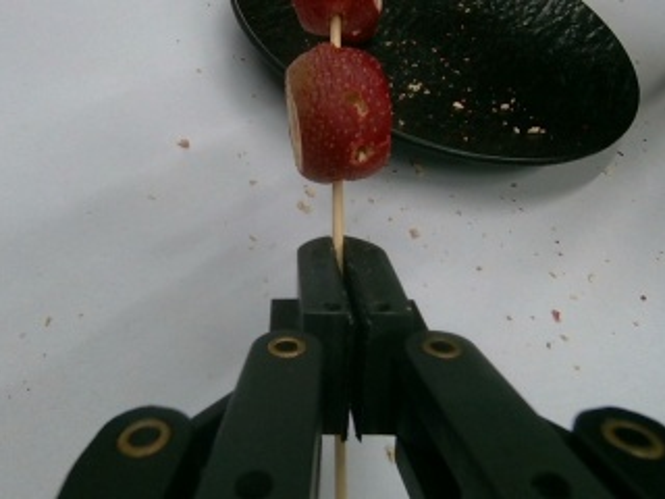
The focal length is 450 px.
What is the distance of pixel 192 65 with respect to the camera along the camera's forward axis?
20.2 cm

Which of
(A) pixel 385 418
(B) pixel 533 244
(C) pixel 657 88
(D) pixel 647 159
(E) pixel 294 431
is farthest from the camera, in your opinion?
(C) pixel 657 88

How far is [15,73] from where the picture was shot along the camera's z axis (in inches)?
6.85

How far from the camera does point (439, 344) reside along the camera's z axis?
0.074 metres

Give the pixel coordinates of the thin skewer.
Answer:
(335, 213)

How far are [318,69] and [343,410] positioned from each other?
0.059 metres

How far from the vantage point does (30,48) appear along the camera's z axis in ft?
0.602

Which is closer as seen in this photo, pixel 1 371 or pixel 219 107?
pixel 1 371

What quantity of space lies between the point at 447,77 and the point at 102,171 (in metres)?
0.165

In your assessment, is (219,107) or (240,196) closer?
(240,196)

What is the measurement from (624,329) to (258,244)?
138 mm

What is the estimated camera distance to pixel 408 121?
18.6cm

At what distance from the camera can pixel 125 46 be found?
198 millimetres

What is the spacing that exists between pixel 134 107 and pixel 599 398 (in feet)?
0.663

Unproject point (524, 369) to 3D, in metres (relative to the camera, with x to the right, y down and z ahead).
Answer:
(0.063, 0.040, 0.156)

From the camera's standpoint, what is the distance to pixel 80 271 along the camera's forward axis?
0.136 m

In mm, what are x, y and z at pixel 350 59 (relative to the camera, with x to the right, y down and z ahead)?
(3, -33, 79)

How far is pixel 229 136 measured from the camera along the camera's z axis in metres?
0.182
